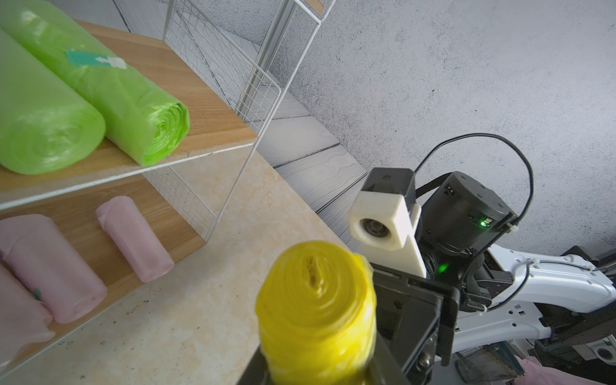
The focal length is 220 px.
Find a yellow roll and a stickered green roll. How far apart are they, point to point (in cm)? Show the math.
Yellow roll: at (323, 297), depth ≈ 7.2 cm
Stickered green roll: at (146, 116), depth ≈ 14.6 cm
Gap in the image plane ≈ 14.4 cm
Depth gap = 14.6 − 7.2 = 7.4 cm
Total distance = √(gap in the image plane² + depth gap²) = √(14.4² + 7.4²) = 16.2 cm
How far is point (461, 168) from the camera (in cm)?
57.6
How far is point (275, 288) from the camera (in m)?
0.075
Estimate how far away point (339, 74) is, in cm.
62.1
